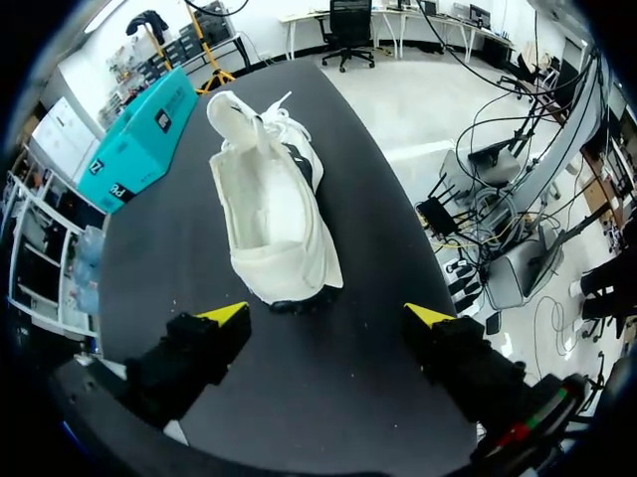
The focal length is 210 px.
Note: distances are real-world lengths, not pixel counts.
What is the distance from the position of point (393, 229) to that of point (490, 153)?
862mm

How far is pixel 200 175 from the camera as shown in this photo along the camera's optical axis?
12.96 inches

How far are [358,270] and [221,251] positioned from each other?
0.585ft

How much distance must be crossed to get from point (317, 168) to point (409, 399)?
0.989 feet

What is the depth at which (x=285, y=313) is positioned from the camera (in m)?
0.214

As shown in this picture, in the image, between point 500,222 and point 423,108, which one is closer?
point 500,222

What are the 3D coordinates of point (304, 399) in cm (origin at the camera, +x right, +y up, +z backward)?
(-2.1, -17.8, -17.2)

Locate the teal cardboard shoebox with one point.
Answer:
(138,138)

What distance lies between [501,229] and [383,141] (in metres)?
0.945

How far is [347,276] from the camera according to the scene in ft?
0.727

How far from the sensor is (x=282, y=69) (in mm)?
485

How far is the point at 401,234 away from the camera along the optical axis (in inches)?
9.10

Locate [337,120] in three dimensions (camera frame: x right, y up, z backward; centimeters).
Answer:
(2.6, 19.8, -32.8)

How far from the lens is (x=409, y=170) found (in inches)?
46.09

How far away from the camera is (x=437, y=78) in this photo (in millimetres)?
1680

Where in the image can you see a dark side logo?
[304, 170]

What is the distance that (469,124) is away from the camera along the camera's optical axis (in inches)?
51.80

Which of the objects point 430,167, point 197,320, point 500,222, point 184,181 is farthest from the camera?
point 430,167

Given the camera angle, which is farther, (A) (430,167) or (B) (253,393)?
(A) (430,167)
